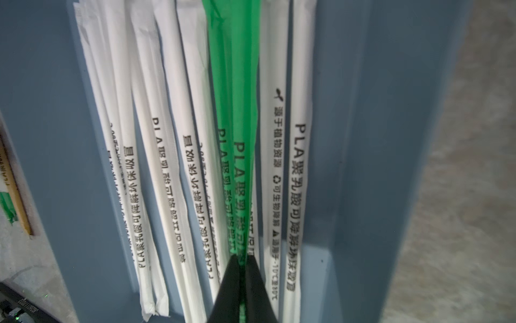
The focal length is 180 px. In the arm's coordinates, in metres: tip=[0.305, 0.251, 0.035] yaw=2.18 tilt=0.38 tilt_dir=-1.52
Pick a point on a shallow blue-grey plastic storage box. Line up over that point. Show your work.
Shallow blue-grey plastic storage box: at (387, 45)
Spot straight below the gripper: (258, 247)
Error right in the picture ≈ 0.048 m
Error up in the picture ≈ 0.096 m
Picture right, in the arm's axes = (cos(yaw), sin(yaw)) = (cos(2.18), sin(2.18)) = (-0.572, 0.820)
Picture up, in the arm's axes = (-sin(yaw), cos(yaw)) = (-0.820, -0.572)
Move = error right * picture right + error up * picture up = 0.048 * (-0.572, 0.820) + 0.096 * (-0.820, -0.572) = (-0.106, -0.016) m
Goal = tip + move = (0.305, 0.251) + (-0.106, -0.016) = (0.199, 0.235) m
Distance to move = sqrt((-0.106)^2 + (-0.016)^2) = 0.107 m
Already lined up (within 0.02 m)? 0.107 >= 0.02, so no
